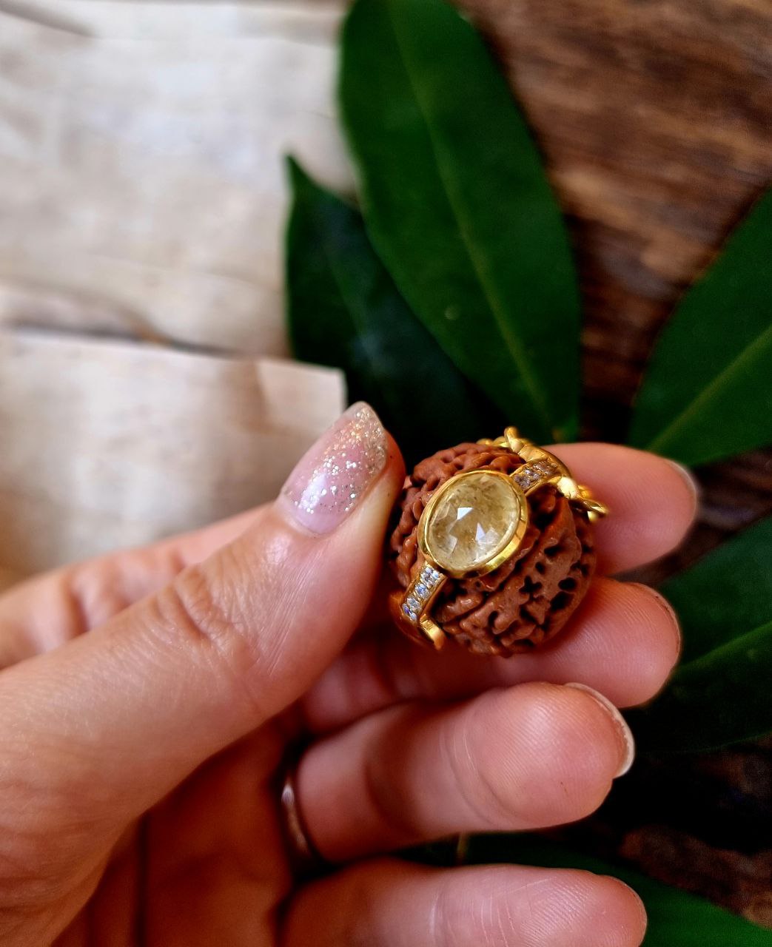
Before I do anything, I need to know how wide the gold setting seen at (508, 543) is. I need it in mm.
approximately 10mm
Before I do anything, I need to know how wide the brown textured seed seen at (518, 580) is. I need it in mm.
approximately 22mm
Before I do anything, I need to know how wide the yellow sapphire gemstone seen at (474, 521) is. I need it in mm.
approximately 10mm
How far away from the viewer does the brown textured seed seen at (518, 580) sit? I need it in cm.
approximately 12.8cm
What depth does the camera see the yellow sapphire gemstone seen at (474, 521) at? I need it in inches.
approximately 5.0in
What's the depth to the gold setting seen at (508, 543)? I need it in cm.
approximately 12.6cm
